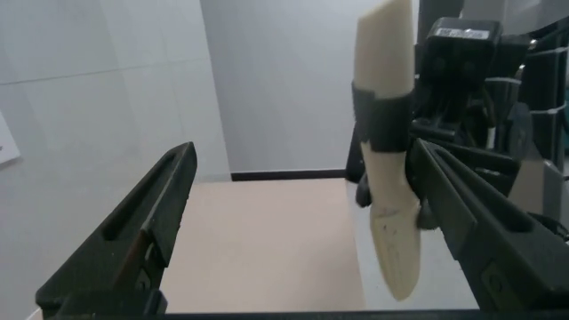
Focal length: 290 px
**From this vantage point, how far off is the surface at (22,247)?**
21.4 inches

**From where this photo was taken, how far away is the surface at (253,113)?**
69.6 inches

**Please tell me the depth of the surface at (23,167) as seen from the camera.**
21.1 inches

**Work out how far the surface at (460,233) is from the camera's viewpoint.**
3.7 inches

**In this picture, how far from the camera is the surface at (538,257)?**
2.8 inches

